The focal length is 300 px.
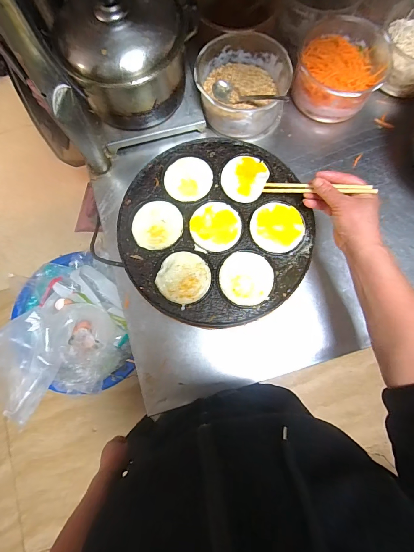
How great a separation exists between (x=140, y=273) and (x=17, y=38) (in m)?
0.334

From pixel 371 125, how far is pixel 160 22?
466 millimetres

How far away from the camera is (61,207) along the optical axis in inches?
56.40

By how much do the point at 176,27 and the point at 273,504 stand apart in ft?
2.144

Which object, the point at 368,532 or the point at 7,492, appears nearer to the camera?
the point at 368,532

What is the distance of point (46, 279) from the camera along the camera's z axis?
92.4 centimetres

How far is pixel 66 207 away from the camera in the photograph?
1.432m

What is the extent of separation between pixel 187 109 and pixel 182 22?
14.2cm

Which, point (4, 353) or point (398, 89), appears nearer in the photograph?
point (398, 89)

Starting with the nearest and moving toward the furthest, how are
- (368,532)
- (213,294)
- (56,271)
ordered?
(368,532) < (213,294) < (56,271)

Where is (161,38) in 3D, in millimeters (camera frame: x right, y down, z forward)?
(-74, -382, 485)

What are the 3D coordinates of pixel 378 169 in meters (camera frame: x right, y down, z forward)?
(0.358, -0.222, 0.629)

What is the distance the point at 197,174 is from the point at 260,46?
319 millimetres

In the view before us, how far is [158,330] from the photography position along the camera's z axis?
0.565 meters

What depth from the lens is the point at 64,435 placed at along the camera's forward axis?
127.4cm

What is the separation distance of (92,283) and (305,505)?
84.0cm

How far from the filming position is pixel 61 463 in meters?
1.274

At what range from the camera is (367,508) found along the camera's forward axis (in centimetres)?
20.4

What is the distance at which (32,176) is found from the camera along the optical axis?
4.747 ft

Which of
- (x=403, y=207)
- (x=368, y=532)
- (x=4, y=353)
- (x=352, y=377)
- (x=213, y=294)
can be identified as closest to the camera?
(x=368, y=532)

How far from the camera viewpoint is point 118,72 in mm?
483

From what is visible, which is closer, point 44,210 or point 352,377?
point 352,377

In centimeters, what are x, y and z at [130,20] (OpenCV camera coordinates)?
(-12.1, -40.3, 47.6)
